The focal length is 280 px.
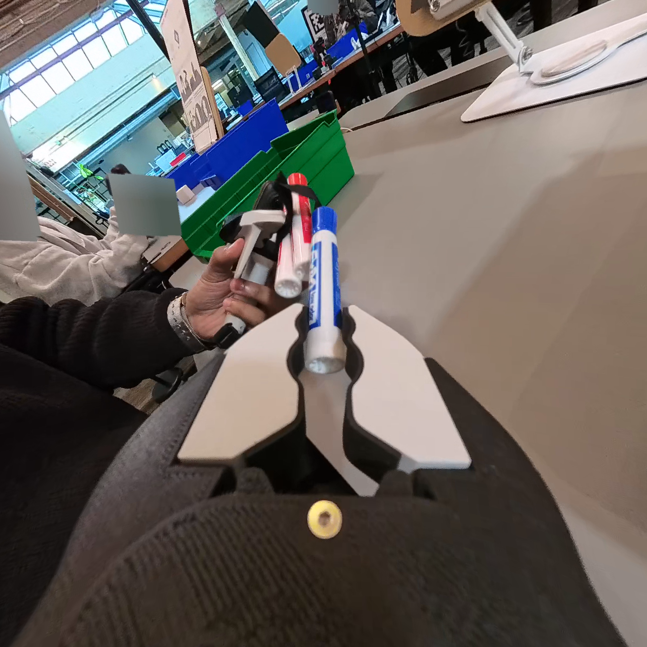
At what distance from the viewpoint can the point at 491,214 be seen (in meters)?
0.271

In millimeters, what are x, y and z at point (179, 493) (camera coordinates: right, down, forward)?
(-29, 34, 58)

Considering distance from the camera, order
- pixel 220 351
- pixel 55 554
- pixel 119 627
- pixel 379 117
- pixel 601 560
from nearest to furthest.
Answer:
pixel 119 627, pixel 601 560, pixel 55 554, pixel 220 351, pixel 379 117

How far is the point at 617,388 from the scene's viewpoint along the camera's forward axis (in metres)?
0.143

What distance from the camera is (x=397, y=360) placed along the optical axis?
94 mm

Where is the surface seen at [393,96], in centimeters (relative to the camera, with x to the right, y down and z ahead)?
(18.2, -58.4, 72.3)

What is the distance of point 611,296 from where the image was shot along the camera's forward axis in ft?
0.562

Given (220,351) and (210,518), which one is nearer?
(210,518)

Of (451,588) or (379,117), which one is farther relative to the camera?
(379,117)

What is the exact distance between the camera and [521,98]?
1.218 ft

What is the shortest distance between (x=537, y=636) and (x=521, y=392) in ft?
0.503

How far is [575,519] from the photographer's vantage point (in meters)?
0.123

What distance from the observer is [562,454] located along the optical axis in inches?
5.44

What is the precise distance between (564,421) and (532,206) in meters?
0.198

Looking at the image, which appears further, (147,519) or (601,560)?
(601,560)

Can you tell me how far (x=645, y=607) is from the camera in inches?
3.98

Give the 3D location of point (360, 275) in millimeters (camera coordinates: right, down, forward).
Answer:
(42, -55, 319)

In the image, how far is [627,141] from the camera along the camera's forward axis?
0.238 m

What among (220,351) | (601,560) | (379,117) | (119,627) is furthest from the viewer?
(379,117)

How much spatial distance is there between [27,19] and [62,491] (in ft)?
22.557

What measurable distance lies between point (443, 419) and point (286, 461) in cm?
4.3

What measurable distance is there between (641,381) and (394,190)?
1.142ft

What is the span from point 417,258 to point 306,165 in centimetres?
26.8
